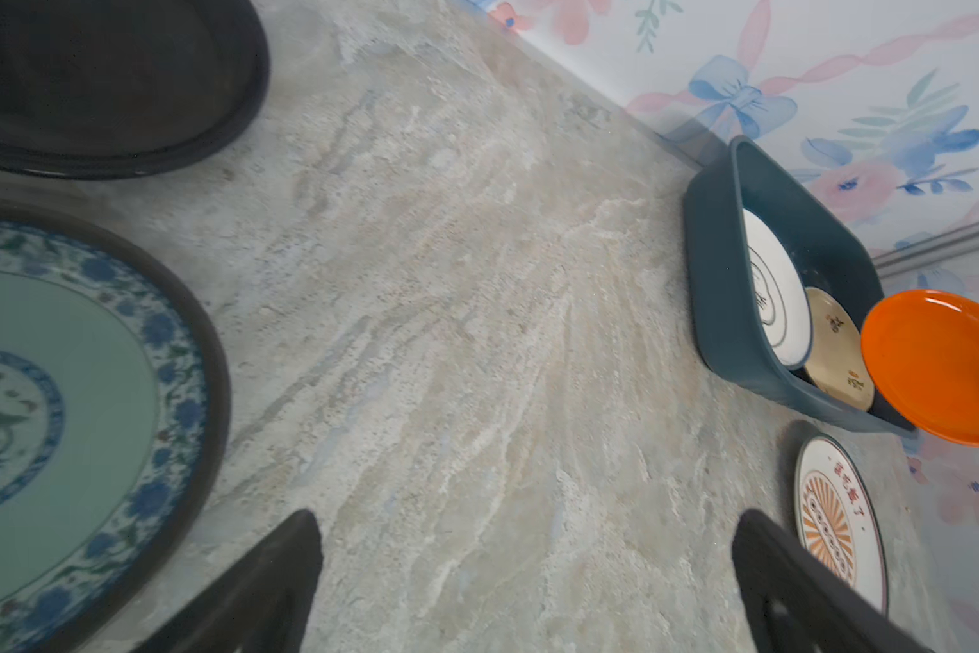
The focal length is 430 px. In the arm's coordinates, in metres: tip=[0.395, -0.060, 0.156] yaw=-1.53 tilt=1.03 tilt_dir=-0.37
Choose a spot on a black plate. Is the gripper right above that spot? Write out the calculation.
Black plate: at (100, 49)
Spot straight below the gripper: (353, 518)
Error right in the image ≈ -0.145 m
Error up in the image ≈ 0.182 m
Image right, in the arm's axes = (cos(yaw), sin(yaw)) = (cos(-1.53), sin(-1.53)) = (0.041, -0.999)
Image up, in the arm's axes = (-sin(yaw), cos(yaw)) = (0.999, 0.041)
Move = error right × image right + error up × image up = -0.145 × (0.041, -0.999) + 0.182 × (0.999, 0.041) = (0.176, 0.152) m
Target = tip + move = (0.395, -0.060) + (0.176, 0.152) = (0.571, 0.092) m
Length of the move = √(0.176² + 0.152²) = 0.233 m
Lined up (within 0.02 m)? 0.233 ≥ 0.02, so no
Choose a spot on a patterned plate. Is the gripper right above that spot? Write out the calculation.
Patterned plate: at (78, 385)
Spot straight below the gripper: (353, 518)
Error right in the image ≈ -0.109 m
Error up in the image ≈ 0.044 m
Image right, in the arm's axes = (cos(yaw), sin(yaw)) = (cos(-1.53), sin(-1.53)) = (0.041, -0.999)
Image up, in the arm's axes = (-sin(yaw), cos(yaw)) = (0.999, 0.041)
Move = error right × image right + error up × image up = -0.109 × (0.041, -0.999) + 0.044 × (0.999, 0.041) = (0.039, 0.111) m
Target = tip + move = (0.395, -0.060) + (0.039, 0.111) = (0.434, 0.051) m
Length of the move = √(0.039² + 0.111²) = 0.118 m
Lined up (within 0.02 m)? 0.118 ≥ 0.02, so no
